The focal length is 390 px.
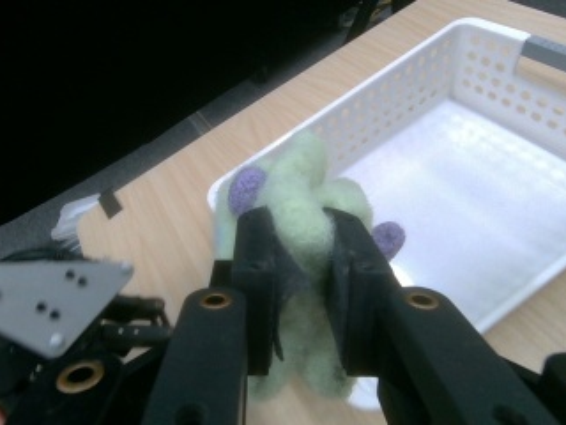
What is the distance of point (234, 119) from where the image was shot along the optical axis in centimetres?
48.9

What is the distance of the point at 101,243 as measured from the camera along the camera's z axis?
43.2 centimetres

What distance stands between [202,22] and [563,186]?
650 millimetres

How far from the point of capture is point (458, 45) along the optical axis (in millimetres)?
374

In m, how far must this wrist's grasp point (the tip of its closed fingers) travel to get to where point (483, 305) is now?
0.247

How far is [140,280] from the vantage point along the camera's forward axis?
38.9cm

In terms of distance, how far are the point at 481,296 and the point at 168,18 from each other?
26.30 inches

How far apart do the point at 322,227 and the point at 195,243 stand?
1.071 ft

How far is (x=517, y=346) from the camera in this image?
0.278m

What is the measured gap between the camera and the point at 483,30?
1.133 feet

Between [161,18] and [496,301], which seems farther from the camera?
[161,18]

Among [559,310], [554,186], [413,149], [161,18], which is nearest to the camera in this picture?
[559,310]

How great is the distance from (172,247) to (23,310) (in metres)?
0.235

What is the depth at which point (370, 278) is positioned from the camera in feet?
0.239

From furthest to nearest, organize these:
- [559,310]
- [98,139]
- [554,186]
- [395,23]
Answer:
[98,139]
[395,23]
[554,186]
[559,310]

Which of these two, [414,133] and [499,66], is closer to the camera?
[499,66]

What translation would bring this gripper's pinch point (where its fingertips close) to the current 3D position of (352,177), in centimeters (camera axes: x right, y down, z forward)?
(6.8, -4.1, 28.1)

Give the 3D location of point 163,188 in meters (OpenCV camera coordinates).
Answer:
(-0.144, -0.029, 0.453)

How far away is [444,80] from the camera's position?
0.398m

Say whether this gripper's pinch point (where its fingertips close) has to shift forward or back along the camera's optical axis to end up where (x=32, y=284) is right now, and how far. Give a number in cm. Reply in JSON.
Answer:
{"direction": "forward", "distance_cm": 6.0}

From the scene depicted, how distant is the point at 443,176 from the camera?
1.209ft

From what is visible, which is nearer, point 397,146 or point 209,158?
point 397,146

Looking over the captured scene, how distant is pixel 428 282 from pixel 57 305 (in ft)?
0.874

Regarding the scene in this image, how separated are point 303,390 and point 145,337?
12.8cm

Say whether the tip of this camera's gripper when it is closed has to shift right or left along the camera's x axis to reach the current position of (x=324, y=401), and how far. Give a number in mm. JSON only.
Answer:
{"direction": "right", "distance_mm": 29}

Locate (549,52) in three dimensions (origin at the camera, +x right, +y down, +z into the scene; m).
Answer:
(0.209, -0.126, 0.314)

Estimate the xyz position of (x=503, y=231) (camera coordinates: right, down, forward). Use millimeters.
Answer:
(180, 15, 327)
